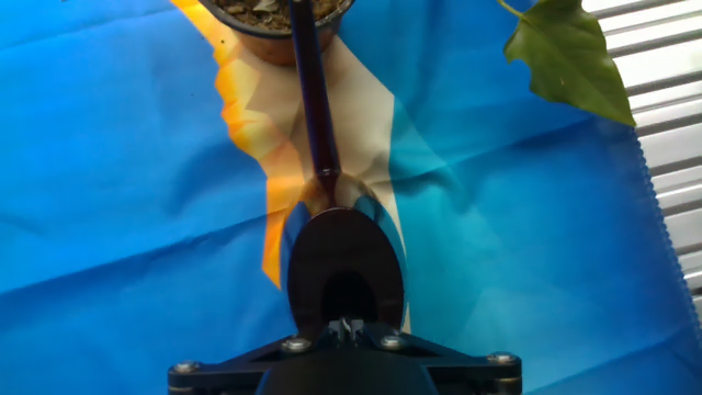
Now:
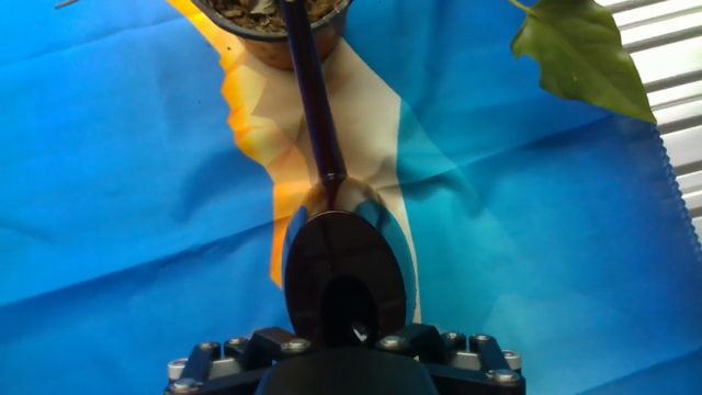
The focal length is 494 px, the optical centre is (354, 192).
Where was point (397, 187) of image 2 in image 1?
[389, 182]
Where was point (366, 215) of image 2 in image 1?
[365, 211]
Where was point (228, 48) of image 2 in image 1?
[222, 41]
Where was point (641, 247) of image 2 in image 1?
[617, 244]
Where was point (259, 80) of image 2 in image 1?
[253, 75]
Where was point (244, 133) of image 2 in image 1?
[238, 126]
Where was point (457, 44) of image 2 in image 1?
[449, 45]
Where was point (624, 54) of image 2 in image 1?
[608, 60]
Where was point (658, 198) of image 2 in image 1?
[635, 197]
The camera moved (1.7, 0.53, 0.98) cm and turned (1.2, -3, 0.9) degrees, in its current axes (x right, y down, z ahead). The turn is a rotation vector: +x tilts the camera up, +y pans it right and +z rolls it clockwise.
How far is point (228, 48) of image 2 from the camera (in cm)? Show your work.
Match in image 1: (222, 41)
Lens distortion: small
Corrected for the turn = (222, 41) rotated by (-1.2, 3, -0.9) degrees = (248, 56)
Shift in x = 248 - 228 = 20 px
Pixels from centre = 248 - 354 = -106 px
Depth = (focal length × move right - pixels from centre × move ahead) / shift = (494 × 1.7 - (-106) × 0.98) / 20 = (839.8 - (-103.88)) / 20 = 943.68 / 20 = 47.2 cm
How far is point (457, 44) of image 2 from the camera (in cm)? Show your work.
Match in image 1: (449, 45)
Lens distortion: small
Corrected for the turn = (449, 45) rotated by (-1.2, 3, -0.9) degrees = (473, 53)
Shift in x = 473 - 457 = 16 px
Pixels from centre = 473 - 354 = 119 px
Depth = (focal length × move right - pixels from centre × move ahead) / shift = (494 × 1.7 - 119 × 0.98) / 16 = (839.8 - 116.62) / 16 = 723.18 / 16 = 45.2 cm
